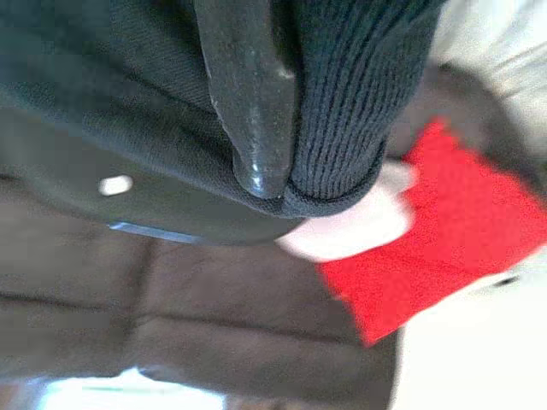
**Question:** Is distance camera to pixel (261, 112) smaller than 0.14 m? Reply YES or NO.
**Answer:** YES

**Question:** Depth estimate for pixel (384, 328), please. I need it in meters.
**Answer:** 0.905 m

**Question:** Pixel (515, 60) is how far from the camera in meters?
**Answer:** 0.979 m

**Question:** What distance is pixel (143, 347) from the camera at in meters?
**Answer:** 0.890 m

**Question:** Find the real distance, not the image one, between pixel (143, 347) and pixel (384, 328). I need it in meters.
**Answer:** 0.645 m

